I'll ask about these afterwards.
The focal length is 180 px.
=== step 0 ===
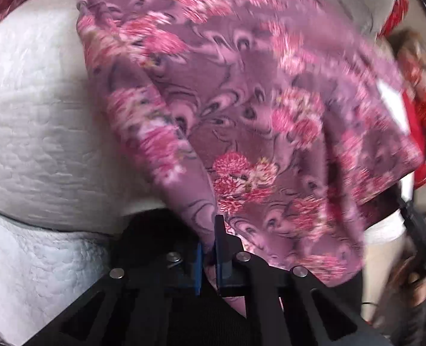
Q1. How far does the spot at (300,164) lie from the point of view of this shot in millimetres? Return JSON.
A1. {"result_mm": 125}

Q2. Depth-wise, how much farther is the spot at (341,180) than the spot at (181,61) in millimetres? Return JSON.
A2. {"result_mm": 33}

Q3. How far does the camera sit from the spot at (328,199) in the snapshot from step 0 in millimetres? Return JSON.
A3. {"result_mm": 135}

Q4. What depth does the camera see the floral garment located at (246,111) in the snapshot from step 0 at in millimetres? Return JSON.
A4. {"result_mm": 114}

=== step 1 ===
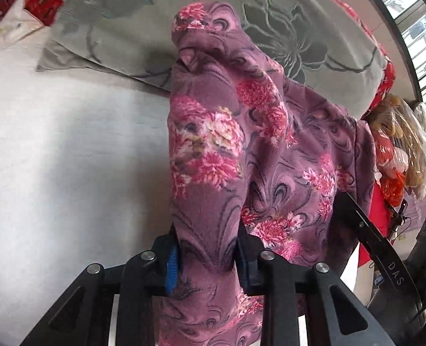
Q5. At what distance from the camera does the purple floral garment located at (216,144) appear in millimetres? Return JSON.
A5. {"result_mm": 91}

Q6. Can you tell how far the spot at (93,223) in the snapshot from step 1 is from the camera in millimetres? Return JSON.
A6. {"result_mm": 137}

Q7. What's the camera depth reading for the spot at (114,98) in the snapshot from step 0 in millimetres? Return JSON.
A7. {"result_mm": 77}

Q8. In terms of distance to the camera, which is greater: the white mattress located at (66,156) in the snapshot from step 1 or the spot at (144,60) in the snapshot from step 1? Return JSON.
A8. {"result": "spot at (144,60) in the snapshot from step 1"}

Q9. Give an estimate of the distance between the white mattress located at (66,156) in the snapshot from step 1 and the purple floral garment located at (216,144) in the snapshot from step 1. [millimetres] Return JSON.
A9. {"result_mm": 156}

